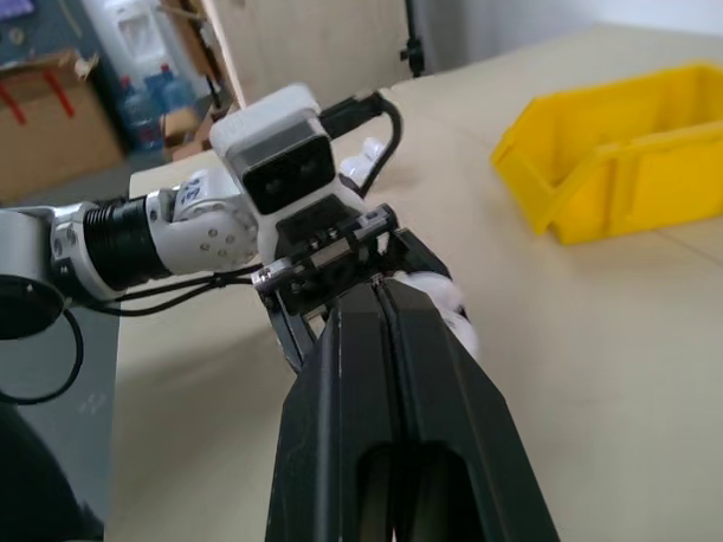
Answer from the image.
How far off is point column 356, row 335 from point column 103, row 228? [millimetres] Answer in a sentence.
The estimated distance from point column 356, row 335 to point column 103, row 228 is 266 mm.

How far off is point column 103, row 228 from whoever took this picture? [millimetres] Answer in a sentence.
From the viewpoint of this photo, point column 103, row 228 is 282 mm away.

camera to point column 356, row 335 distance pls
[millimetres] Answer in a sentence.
Point column 356, row 335 sits 71 mm from the camera.

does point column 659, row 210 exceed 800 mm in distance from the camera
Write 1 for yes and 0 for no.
0

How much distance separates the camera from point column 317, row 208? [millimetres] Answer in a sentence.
Seen from the camera, point column 317, row 208 lies at a depth of 224 mm.

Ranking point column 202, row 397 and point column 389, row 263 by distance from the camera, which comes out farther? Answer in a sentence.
Of point column 202, row 397 and point column 389, row 263, the camera is farther from point column 202, row 397.

